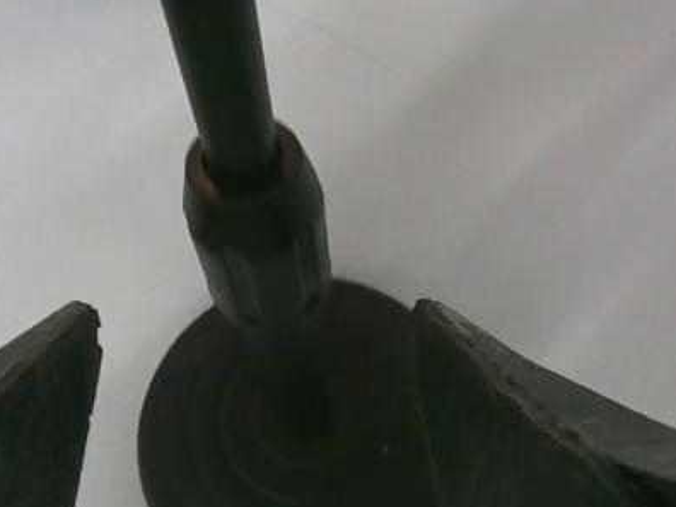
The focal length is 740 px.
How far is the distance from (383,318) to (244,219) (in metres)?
0.144

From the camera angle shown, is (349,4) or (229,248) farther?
(349,4)

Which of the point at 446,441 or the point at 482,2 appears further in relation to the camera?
the point at 482,2

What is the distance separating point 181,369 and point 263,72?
166 millimetres

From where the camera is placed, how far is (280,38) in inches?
13.29

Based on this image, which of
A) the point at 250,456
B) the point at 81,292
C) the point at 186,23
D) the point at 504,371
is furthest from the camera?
the point at 81,292

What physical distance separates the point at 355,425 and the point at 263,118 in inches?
5.91

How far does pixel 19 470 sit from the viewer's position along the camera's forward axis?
0.285 ft

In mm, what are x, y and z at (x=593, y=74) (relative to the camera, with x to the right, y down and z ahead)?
(106, -76, 320)

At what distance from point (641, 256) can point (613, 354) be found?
0.041 metres

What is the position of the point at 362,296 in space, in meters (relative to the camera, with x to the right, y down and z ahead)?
(0.008, 0.015, 0.259)

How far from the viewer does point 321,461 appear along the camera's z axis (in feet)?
0.751

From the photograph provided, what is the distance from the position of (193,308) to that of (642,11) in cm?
23.7

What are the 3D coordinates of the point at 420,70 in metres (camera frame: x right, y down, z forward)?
(0.035, -0.080, 0.324)

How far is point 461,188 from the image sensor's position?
292 millimetres

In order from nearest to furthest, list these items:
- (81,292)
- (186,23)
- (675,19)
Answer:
(186,23) → (81,292) → (675,19)

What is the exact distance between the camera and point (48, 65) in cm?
33.6

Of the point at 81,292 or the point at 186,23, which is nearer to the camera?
the point at 186,23

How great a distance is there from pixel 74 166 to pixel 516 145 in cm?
18.4

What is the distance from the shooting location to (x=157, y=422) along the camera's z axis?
0.239 m

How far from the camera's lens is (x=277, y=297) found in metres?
0.133

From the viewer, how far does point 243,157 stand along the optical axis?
0.108 meters

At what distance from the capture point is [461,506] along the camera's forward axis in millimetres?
108
